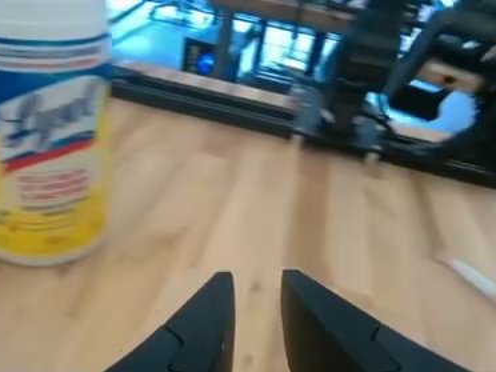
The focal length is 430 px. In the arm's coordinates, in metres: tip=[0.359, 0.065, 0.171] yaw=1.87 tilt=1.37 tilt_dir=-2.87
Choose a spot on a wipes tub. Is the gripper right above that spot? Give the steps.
Wipes tub: pixel (34, 128)
Spot straight below the gripper: below the image
Error right in the image ≈ -0.128 m
Error up in the image ≈ 0.184 m
Image right, in the arm's axes = (cos(yaw), sin(yaw)) = (cos(1.87), sin(1.87)) = (-0.295, 0.956)
Image up, in the arm's axes = (-sin(yaw), cos(yaw)) = (-0.956, -0.295)
Move = error right · image right + error up · image up = -0.128 · (-0.295, 0.956) + 0.184 · (-0.956, -0.295) = (-0.138, -0.177) m
Target = tip + move = (0.359, 0.065) + (-0.138, -0.177) = (0.221, -0.112) m
Distance to move = √((-0.138)² + (-0.177)²) = 0.224 m
Lined up (within 0.02 m)? 0.224 ≥ 0.02, so no
